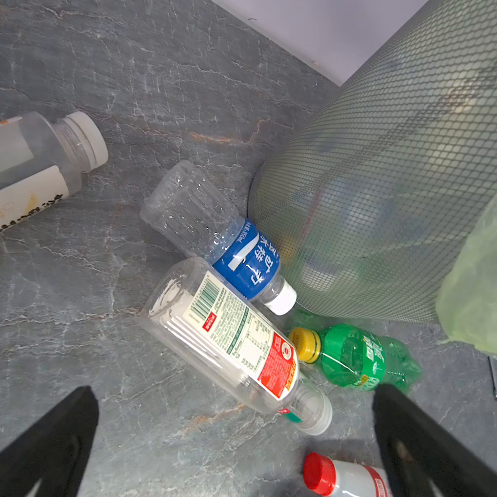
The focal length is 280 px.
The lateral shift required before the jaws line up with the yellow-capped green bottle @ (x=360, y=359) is 13.5cm right.
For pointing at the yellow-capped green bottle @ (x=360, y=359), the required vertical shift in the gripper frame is down.
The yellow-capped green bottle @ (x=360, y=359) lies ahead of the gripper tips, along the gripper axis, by 14.1cm.
